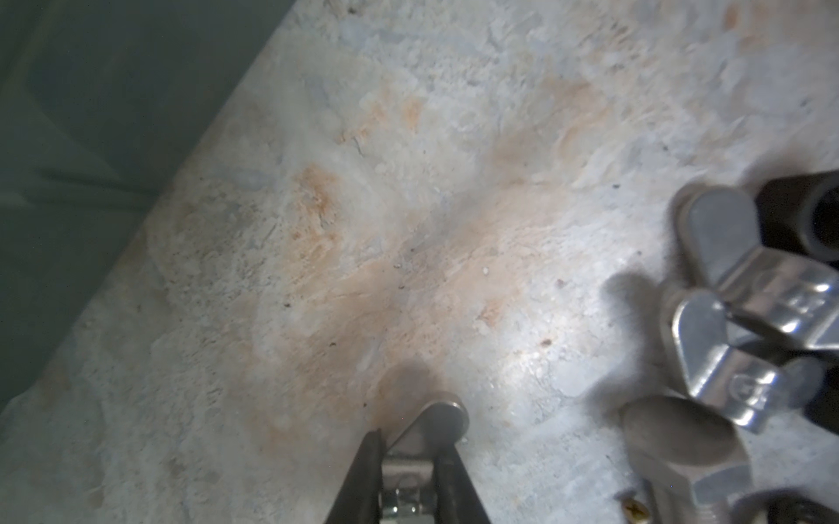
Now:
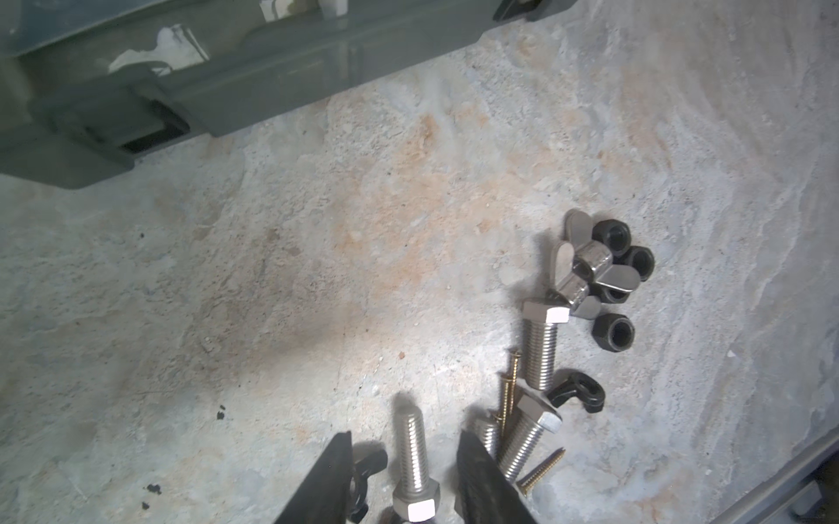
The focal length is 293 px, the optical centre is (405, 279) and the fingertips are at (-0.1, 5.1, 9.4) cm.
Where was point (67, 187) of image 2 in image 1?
out of view
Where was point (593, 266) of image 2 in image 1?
[785, 321]
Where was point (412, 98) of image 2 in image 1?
[266, 152]
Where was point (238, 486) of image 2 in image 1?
out of view
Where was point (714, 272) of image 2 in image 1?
out of view
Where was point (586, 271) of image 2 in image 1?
[764, 332]
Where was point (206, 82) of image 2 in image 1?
out of view
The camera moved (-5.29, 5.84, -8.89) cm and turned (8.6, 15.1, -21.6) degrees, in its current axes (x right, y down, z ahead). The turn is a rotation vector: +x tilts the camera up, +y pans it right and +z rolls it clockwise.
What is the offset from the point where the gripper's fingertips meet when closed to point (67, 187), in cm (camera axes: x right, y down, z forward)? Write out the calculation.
Match in image 1: out of view, so can't triangulate
Depth ≈ 13.3 cm
Right of the camera ≈ -15.4 cm
Down from the camera ≈ -4.0 cm
From the fingertips = (right, down, depth) − fingertips = (-15.4, -4.0, 13.3) − (-0.1, 5.1, 9.4) = (-15.3, -9.1, 3.9) cm
Would closing now pinch that exact spot? no
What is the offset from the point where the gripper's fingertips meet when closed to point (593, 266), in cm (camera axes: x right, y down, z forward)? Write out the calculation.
Match in image 1: (785, 321)
Lens distortion: small
Corrected for the turn = (785, 321) rotated by (-8.6, -15.1, 21.6) degrees = (605, 453)
Shift in y = 453 − 266 = 187 px
Pixels from centre = 453 − 279 = 174 px
Depth = (focal length × move down − pixels from centre × move ahead) ÷ shift = (293 × 5.84 − 174 × (-8.89)) ÷ 187 = (1711.12 − (-1546.86)) ÷ 187 = 3257.98 ÷ 187 = 17.4 cm
Right of the camera = (x − centre x) × depth ÷ focal length = (593 − 405) × 17.4 ÷ 293 = 11.2 cm
Down from the camera = (y − centre y) × depth ÷ focal length = (266 − 279) × 17.4 ÷ 293 = -0.8 cm
From the fingertips = (right, down, depth) − fingertips = (11.2, -0.8, 17.4) − (-0.1, 5.1, 9.4) = (11.3, -5.9, 8.0) cm
Would closing now pinch that exact spot? no
